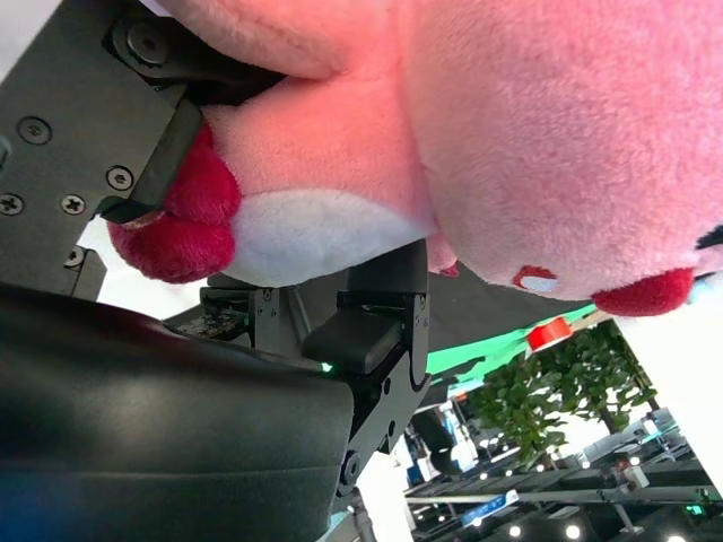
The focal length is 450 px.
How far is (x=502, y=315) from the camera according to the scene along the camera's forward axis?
0.864m

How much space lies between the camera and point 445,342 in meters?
0.812

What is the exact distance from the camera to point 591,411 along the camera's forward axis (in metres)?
3.365

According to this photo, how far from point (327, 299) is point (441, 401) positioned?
768 millimetres

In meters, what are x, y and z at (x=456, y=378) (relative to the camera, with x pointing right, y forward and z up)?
(0.245, 1.182, -0.277)

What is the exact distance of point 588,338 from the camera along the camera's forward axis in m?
3.198

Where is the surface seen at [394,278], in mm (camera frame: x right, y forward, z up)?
(9, 135, -1)

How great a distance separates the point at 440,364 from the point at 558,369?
2797 millimetres

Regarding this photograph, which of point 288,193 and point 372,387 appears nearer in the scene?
point 288,193

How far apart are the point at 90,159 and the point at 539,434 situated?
3.808 metres

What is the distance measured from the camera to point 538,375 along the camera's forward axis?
335.5cm

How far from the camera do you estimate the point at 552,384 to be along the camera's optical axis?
10.873 feet

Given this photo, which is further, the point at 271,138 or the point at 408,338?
the point at 408,338

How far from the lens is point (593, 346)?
3.148 m

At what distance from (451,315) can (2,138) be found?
80.7 centimetres

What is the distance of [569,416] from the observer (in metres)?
3.451

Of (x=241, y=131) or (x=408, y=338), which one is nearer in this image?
(x=241, y=131)
